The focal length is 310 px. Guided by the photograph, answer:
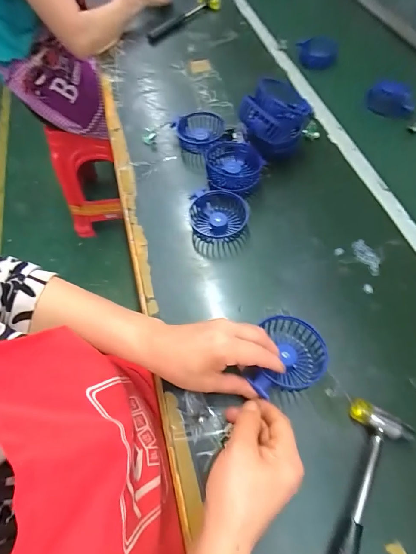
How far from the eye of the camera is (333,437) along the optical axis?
13.54 inches

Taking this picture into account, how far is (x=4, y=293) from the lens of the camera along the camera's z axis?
0.326 m

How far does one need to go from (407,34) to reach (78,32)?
960mm

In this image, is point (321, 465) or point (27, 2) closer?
point (321, 465)

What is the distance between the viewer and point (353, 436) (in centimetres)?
33.8

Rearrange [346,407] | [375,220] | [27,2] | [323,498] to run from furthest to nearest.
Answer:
1. [27,2]
2. [375,220]
3. [346,407]
4. [323,498]

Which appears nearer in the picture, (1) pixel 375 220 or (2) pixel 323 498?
(2) pixel 323 498

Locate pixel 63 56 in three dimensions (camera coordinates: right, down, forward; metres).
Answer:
(-0.352, -0.539, 0.754)

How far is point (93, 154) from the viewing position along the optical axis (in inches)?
40.16

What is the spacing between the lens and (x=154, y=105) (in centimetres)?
62.7

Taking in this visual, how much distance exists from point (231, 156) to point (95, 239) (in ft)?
3.166

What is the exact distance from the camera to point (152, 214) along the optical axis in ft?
1.691

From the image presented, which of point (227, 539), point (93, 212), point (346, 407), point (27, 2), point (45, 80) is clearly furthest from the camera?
point (93, 212)

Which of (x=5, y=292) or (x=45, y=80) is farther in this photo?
(x=45, y=80)

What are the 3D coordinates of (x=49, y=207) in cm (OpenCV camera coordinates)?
(-74.6, -32.8, 146.0)

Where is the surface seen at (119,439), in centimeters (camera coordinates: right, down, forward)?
(-7.8, 14.3, 27.2)

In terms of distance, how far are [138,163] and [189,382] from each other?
41.0 centimetres

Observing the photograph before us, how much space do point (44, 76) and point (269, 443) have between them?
3.082 feet

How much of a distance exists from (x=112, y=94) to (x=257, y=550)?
780 millimetres

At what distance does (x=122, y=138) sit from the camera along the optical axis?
1.944 feet

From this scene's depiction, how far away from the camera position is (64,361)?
11.08 inches

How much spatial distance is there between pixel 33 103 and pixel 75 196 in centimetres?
35.7

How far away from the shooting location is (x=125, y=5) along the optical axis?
683 mm
